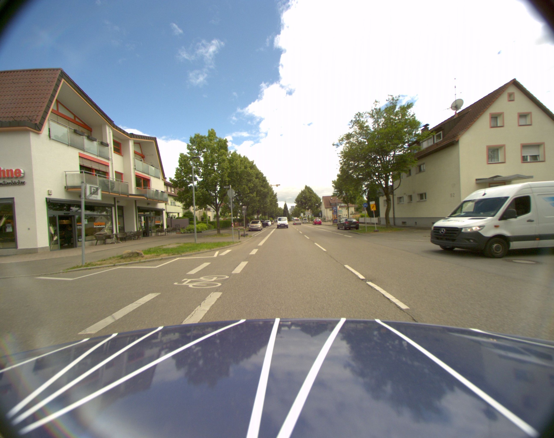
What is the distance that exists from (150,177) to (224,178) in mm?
8287

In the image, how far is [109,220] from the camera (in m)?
15.6

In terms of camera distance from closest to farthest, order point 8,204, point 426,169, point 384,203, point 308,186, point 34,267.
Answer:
point 34,267 < point 8,204 < point 426,169 < point 384,203 < point 308,186

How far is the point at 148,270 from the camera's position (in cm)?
708

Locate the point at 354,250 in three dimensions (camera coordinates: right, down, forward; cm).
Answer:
(381, 144, 964)

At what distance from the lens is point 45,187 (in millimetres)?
11050

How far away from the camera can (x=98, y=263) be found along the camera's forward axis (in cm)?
830

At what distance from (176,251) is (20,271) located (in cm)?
537

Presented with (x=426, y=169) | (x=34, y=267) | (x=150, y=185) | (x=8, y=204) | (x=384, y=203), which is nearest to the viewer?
(x=34, y=267)

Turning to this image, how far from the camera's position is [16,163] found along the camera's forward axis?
1041 centimetres

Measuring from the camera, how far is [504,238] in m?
6.45

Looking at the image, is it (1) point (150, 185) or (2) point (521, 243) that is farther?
(1) point (150, 185)

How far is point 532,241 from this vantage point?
649 cm

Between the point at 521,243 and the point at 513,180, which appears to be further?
the point at 513,180

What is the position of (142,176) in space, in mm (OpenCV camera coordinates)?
(-13719, -4456, 19648)

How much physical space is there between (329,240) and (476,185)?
1235cm

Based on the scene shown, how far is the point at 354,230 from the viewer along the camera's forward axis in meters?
21.4

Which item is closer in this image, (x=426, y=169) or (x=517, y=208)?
(x=517, y=208)

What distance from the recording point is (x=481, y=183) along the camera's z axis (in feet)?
48.1

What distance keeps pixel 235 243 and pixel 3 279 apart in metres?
9.29

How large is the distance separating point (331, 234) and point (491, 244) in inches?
498

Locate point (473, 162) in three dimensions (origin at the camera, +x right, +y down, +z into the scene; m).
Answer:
(15.04, -4.52, 14.95)

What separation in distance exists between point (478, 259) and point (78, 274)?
14.3 m
